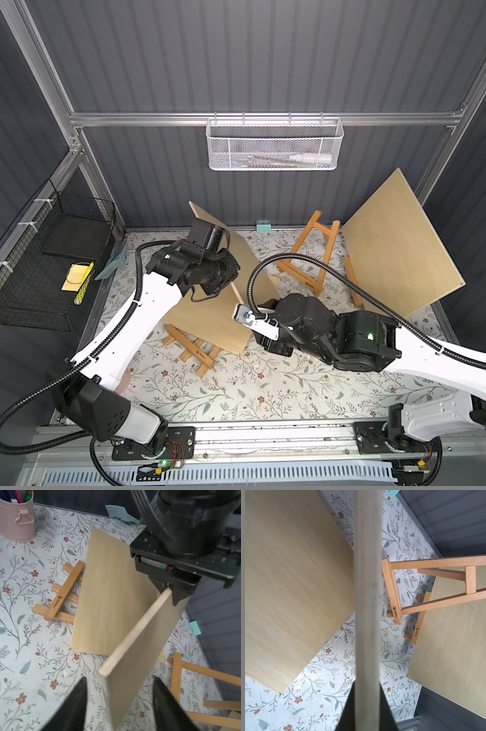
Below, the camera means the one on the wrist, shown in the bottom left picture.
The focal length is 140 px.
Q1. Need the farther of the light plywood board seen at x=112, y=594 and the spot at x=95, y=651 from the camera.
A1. the light plywood board seen at x=112, y=594

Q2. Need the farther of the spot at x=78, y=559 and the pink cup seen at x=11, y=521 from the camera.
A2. the spot at x=78, y=559

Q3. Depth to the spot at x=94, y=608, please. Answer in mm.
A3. 385 millimeters

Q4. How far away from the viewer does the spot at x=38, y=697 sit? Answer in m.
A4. 0.305 meters

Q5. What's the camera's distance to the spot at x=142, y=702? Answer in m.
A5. 0.413 meters

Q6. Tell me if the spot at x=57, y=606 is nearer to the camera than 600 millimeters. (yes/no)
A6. yes

